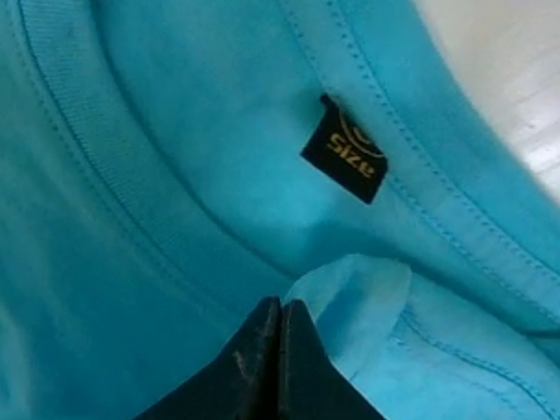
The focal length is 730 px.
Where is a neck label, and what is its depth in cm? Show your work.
Location: (345, 150)
Edge pixels: (317, 127), (384, 176)
Size in pixels = √((384 - 317)² + (176 - 127)²) = 83 px
True size ≈ 1.6 cm
Distance = focal length × true size / size in pixels = 730 × 1.6 / 83 = 14.1 cm
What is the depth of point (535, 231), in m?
0.15
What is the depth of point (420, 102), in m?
0.14
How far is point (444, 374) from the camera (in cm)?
16.9
